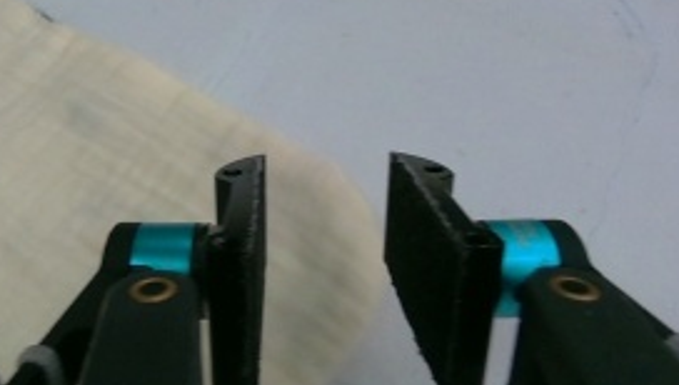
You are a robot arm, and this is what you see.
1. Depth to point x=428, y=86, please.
around 192 mm
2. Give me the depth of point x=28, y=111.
around 181 mm
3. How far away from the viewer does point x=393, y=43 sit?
around 201 mm
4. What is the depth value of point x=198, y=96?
around 186 mm
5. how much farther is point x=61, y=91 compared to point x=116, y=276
around 108 mm
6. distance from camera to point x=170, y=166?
around 172 mm
